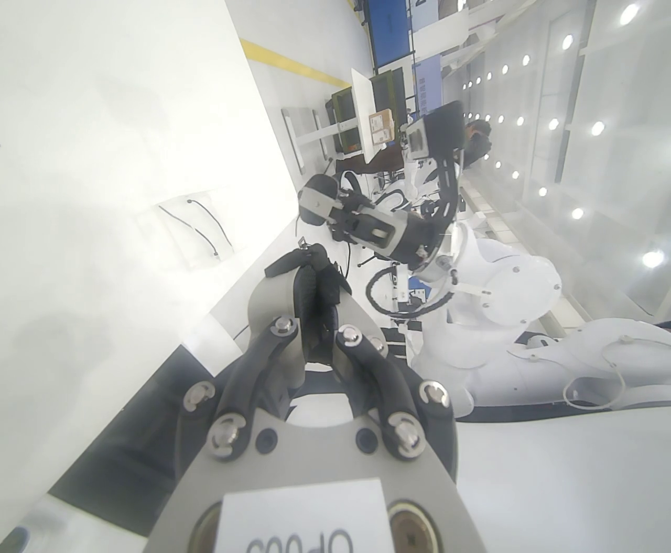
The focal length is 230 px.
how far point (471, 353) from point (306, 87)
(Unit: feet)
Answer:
9.2 feet
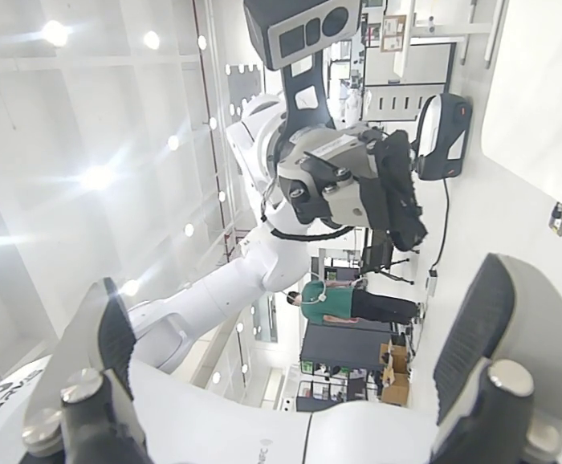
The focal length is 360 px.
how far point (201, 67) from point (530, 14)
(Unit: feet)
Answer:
25.5 feet
